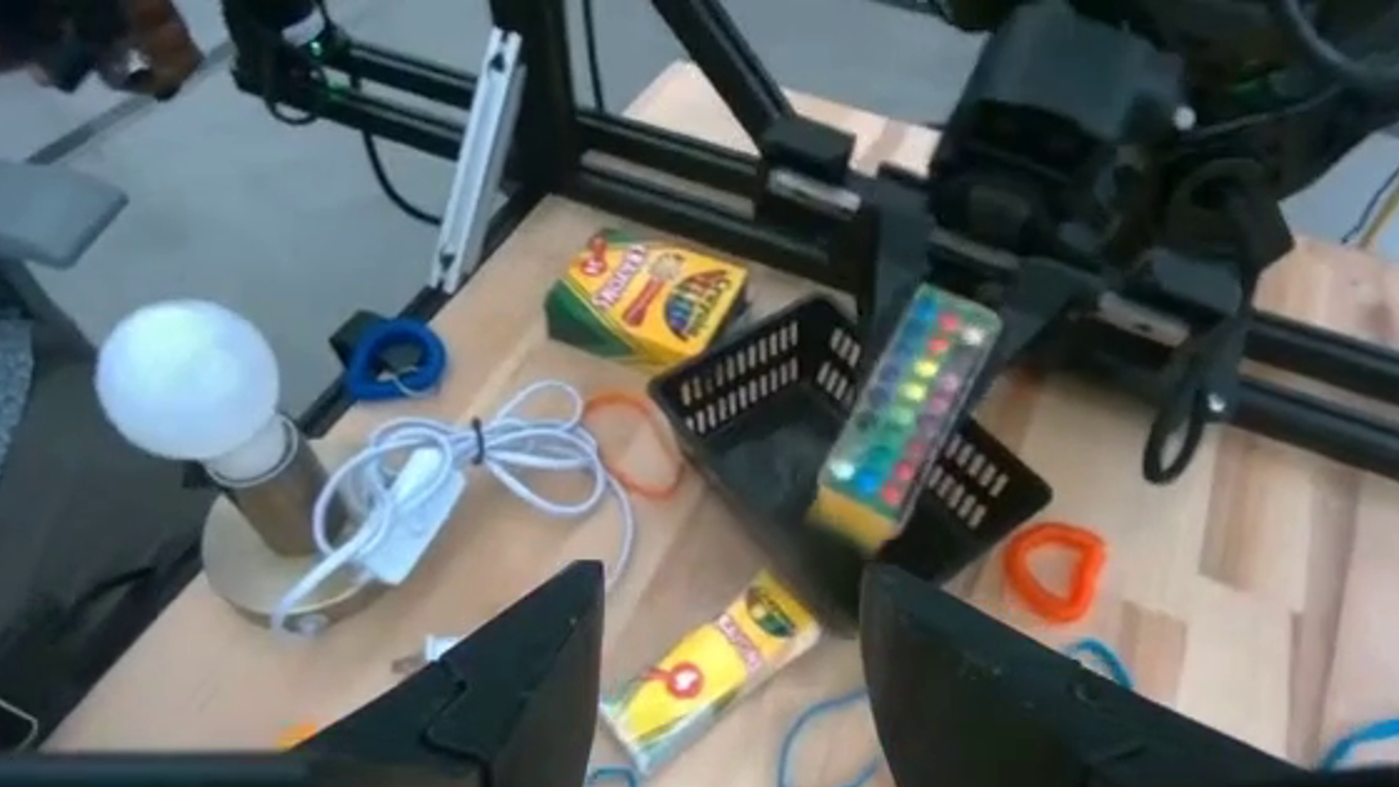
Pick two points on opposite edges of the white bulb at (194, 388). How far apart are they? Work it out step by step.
Real size ≈ 5.6 cm
Opposite edges: (174, 458), (218, 306)
Size in the image = √((218 - 174)² + (458 - 306)²) = 158 px
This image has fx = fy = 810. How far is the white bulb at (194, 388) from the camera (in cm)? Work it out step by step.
Depth = focal length × real size / size in the image = 810 × 5.6 / 158 = 28.7 cm
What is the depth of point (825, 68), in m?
2.00
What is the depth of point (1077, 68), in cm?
25.5
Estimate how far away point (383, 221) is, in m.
1.79
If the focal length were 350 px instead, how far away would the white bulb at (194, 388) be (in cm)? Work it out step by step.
Depth = focal length × real size / size in the image = 350 × 5.6 / 158 = 12.4 cm
